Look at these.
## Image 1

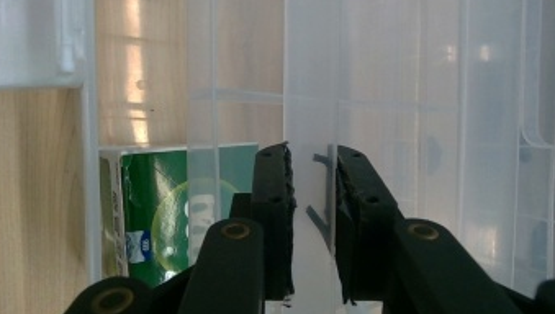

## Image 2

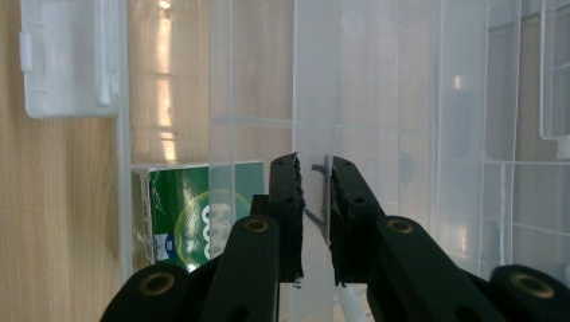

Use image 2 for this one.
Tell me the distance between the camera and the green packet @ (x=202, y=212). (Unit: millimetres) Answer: 178
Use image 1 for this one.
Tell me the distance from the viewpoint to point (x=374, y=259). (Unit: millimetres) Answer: 77
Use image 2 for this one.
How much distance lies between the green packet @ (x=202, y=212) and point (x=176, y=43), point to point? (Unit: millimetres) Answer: 152
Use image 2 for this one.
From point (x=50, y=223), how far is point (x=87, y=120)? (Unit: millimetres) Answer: 74
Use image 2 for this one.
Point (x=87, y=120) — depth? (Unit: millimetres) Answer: 209
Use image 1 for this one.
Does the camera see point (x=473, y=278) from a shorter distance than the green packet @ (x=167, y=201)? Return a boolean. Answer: True
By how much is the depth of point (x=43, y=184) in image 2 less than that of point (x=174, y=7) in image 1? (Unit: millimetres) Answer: 55
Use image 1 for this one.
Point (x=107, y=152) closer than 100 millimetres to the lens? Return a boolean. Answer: False
